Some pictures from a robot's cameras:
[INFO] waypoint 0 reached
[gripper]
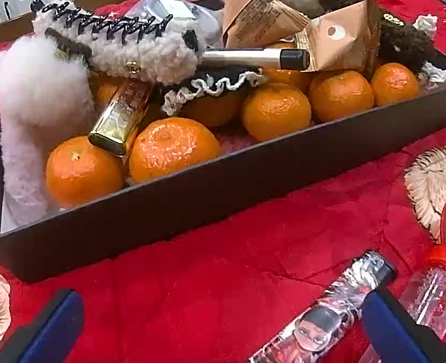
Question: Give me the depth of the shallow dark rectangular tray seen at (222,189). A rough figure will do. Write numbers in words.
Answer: one hundred forty-two millimetres

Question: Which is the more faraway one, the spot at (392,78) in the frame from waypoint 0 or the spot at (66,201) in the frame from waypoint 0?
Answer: the spot at (392,78) in the frame from waypoint 0

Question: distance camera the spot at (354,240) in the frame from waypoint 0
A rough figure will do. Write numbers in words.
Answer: one hundred forty-three millimetres

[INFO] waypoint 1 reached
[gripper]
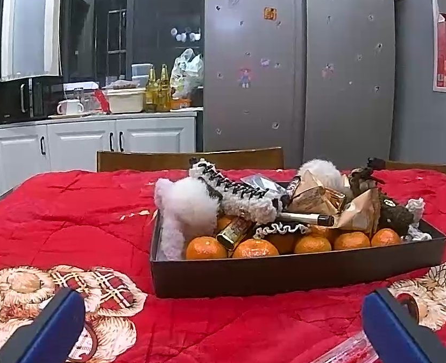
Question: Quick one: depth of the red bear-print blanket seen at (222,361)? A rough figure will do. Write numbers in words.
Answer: two hundred two millimetres

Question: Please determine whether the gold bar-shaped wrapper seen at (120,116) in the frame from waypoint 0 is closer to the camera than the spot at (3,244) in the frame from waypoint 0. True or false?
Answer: false

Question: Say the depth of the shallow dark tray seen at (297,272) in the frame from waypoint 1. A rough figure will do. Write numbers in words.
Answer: two hundred seventy-seven millimetres

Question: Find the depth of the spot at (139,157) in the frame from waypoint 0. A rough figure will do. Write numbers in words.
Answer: one hundred forty millimetres

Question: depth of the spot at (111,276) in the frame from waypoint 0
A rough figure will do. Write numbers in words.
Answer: one hundred thirty-eight millimetres

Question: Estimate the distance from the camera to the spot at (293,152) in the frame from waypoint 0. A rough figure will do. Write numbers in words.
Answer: one hundred forty-three millimetres

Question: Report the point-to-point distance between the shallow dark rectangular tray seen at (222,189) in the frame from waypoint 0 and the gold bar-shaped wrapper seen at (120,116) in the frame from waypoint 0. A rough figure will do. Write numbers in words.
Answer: sixty millimetres

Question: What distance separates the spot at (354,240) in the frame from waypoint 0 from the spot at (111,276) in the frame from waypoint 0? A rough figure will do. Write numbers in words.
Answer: one hundred thirteen millimetres

